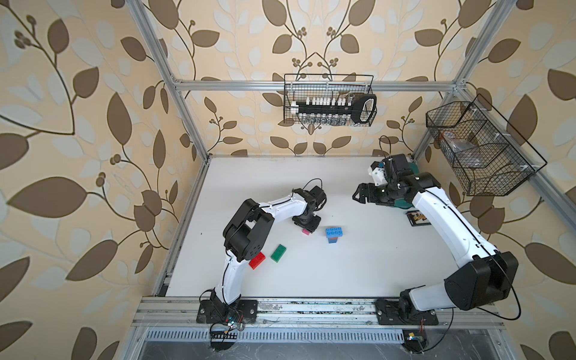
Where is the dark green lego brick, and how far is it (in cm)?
(279, 250), 87.8 cm
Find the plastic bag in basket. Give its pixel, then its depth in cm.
(466, 153), 71.0 cm
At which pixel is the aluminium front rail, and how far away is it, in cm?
(147, 313), 76.5 cm
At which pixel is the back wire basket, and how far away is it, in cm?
(297, 87), 92.6 cm
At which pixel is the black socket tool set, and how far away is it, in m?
(355, 108), 0.848 m
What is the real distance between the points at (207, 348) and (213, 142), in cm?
90.5
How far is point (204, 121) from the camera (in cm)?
109.5
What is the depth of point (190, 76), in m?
0.923
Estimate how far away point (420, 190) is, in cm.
53.6
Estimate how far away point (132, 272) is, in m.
0.744
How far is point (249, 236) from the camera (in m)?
0.531
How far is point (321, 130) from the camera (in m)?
1.134
